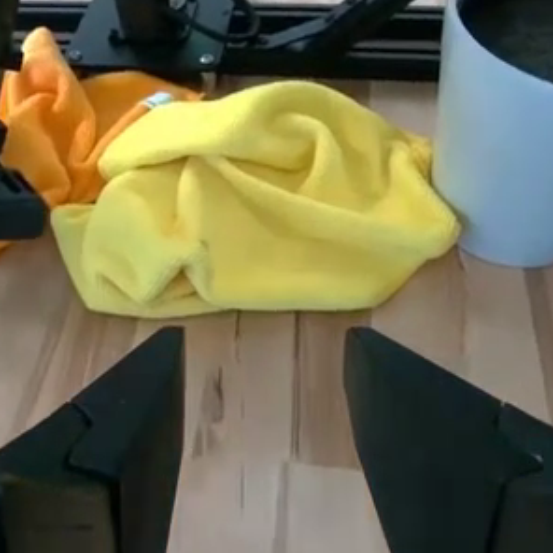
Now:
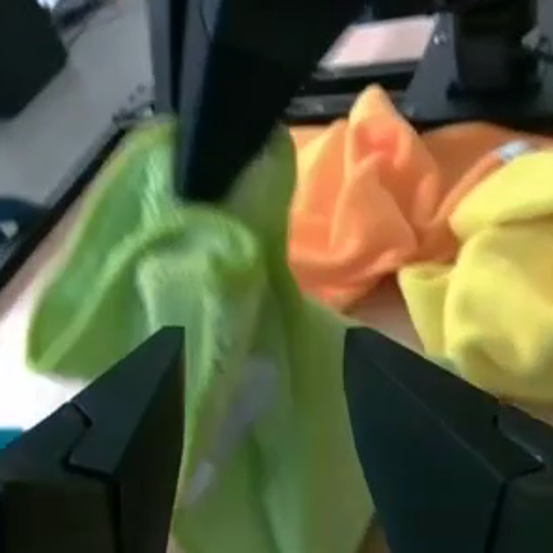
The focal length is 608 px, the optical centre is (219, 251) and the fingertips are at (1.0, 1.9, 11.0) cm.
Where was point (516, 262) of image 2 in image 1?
[145, 201]
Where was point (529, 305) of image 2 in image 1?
[150, 238]
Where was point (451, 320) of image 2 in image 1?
[88, 253]
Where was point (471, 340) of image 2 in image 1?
[102, 271]
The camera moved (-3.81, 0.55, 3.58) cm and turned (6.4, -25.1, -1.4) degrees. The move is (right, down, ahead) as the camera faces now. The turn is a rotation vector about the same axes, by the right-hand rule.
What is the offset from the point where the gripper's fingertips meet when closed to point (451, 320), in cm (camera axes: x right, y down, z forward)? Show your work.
Same point in image 1: (88, 253)
Lens distortion: small
Corrected for the turn = (88, 253) rotated by (-6.4, 25.1, 1.4) degrees = (358, 323)
Shift in x = 358 - 451 = -93 px
Pixels from centre = 358 - 219 = 139 px
Depth = (focal length * move right - pixels from centre * move ahead) / shift = (608 * (-3.81) - 139 * 3.58) / (-93) = (-2316.48 - 497.62) / (-93) = -2814.1 / (-93) = 30.3 cm
Right of the camera = (x - centre x) * depth / focal length = (451 - 219) * 30.3 / 608 = 11.6 cm
Down from the camera = (y - centre y) * depth / focal length = (320 - 251) * 30.3 / 608 = 3.4 cm
Offset = (right, down, depth) - fingertips = (11.6, 3.4, 30.3) - (1.0, 1.9, 11.0) = (10.6, 1.5, 19.3) cm
If I closed now, would that point be between the fingertips? no
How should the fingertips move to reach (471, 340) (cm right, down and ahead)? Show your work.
Same point in image 1: (102, 271)
Lens distortion: small
Corrected for the turn = (102, 271) rotated by (-6.4, 25.1, 1.4) degrees = (372, 342)
Shift in x = 372 - 471 = -99 px
Pixels from centre = 372 - 219 = 153 px
Depth = (focal length * move right - pixels from centre * move ahead) / shift = (608 * (-3.81) - 153 * 3.58) / (-99) = (-2316.48 - 547.74) / (-99) = -2864.22 / (-99) = 28.9 cm
Right of the camera = (x - centre x) * depth / focal length = (471 - 219) * 28.9 / 608 = 12.0 cm
Down from the camera = (y - centre y) * depth / focal length = (340 - 251) * 28.9 / 608 = 4.2 cm
Offset = (right, down, depth) - fingertips = (12.0, 4.2, 28.9) - (1.0, 1.9, 11.0) = (11.0, 2.3, 17.9) cm
If I closed now, would that point be between the fingertips? no
